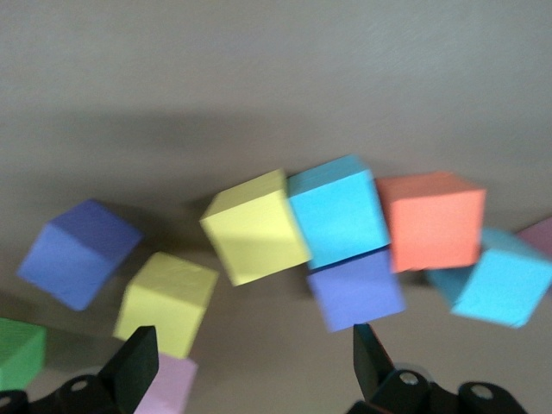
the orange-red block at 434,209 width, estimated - 0.068 m
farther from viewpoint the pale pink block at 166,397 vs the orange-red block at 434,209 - the pale pink block
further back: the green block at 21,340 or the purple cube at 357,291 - the green block
